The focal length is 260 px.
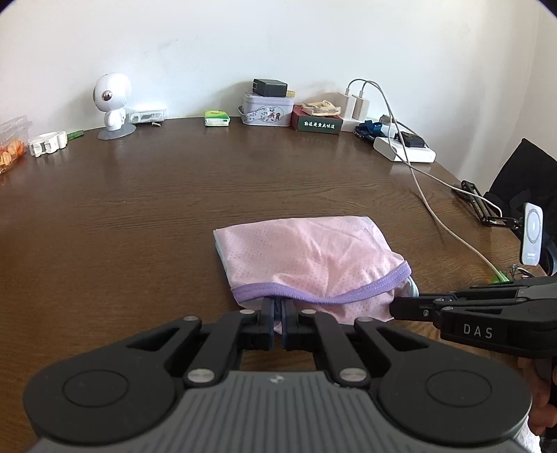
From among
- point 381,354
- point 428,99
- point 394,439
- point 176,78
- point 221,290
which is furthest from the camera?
point 428,99

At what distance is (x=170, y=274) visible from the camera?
20.7 cm

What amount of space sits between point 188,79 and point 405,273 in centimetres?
56.3

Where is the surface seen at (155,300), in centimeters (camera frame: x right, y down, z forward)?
(-9.6, 5.2, 18.5)

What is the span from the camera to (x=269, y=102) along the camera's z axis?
495 millimetres

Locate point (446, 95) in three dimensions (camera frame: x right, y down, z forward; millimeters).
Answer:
(544, -446, 622)

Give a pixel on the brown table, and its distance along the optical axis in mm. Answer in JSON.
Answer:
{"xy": [139, 209], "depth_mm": 265}

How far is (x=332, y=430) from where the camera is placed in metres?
0.041

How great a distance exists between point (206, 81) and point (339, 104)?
12.55 inches

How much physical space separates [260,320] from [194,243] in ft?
0.511

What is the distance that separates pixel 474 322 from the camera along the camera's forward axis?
105mm

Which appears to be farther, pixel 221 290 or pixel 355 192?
pixel 355 192

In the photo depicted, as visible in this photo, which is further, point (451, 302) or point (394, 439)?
point (451, 302)

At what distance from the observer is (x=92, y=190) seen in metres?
0.282

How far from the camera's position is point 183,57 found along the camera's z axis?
0.444 m

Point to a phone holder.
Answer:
(531, 240)

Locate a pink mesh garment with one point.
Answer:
(306, 258)

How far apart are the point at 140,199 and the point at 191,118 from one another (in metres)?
0.332

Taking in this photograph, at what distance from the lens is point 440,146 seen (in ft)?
2.466

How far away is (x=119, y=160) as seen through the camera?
34.8cm
